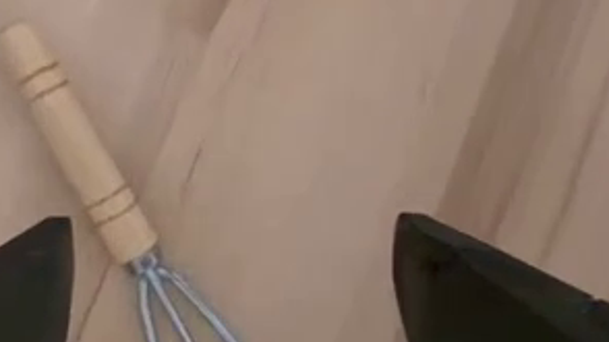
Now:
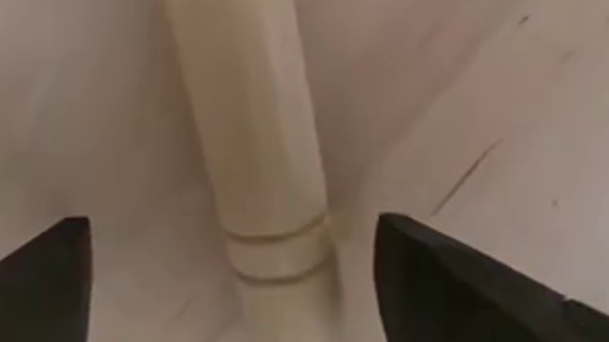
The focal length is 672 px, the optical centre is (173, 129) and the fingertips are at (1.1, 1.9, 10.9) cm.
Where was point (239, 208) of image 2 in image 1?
[88, 190]
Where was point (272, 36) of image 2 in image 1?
[81, 119]
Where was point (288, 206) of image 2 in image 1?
[107, 181]
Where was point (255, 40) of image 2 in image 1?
[74, 122]
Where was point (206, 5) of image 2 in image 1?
[50, 117]
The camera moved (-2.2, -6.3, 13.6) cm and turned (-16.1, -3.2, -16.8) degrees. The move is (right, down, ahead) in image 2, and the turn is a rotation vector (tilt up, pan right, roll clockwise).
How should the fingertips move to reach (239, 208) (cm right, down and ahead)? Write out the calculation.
Match in image 1: (88, 190)
Lens distortion: small
Without the rotation = (88, 190) rotated by (16.1, 3.2, 16.8) degrees = (138, -20)
Parallax in y = -20 - 208 = -228 px
Pixels from centre = -20 - 129 = -149 px
Depth = (focal length · move down - pixels from centre · move ahead) / parallax = (672 · (-6.3) - (-149) · 13.6) / (-228) = (-4233.6 - (-2026.4)) / (-228) = -2207.2 / (-228) = 9.7 cm
Right of the camera = (x - centre x) · depth / focal length = (239 - 173) · 9.7 / 672 = 1.0 cm
Down from the camera = (y - centre y) · depth / focal length = (208 - 129) · 9.7 / 672 = 1.1 cm
Offset = (right, down, depth) - fingertips = (1.0, 1.1, 9.7) - (1.1, 1.9, 10.9) = (-0.1, -0.8, -1.2) cm
Between the fingers? maybe
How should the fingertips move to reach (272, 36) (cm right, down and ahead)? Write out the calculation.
Match in image 1: (81, 119)
Lens distortion: small
Without the rotation = (81, 119) rotated by (16.1, 3.2, 16.8) degrees = (151, -95)
Parallax in y = -95 - 36 = -131 px
Pixels from centre = -95 - 129 = -224 px
Depth = (focal length · move down - pixels from centre · move ahead) / parallax = (672 · (-6.3) - (-224) · 13.6) / (-131) = (-4233.6 - (-3046.4)) / (-131) = -1187.2 / (-131) = 9.1 cm
Right of the camera = (x - centre x) · depth / focal length = (272 - 173) · 9.1 / 672 = 1.3 cm
Down from the camera = (y - centre y) · depth / focal length = (36 - 129) · 9.1 / 672 = -1.3 cm
Offset = (right, down, depth) - fingertips = (1.3, -1.3, 9.1) - (1.1, 1.9, 10.9) = (0.2, -3.2, -1.8) cm
Between the fingers? no
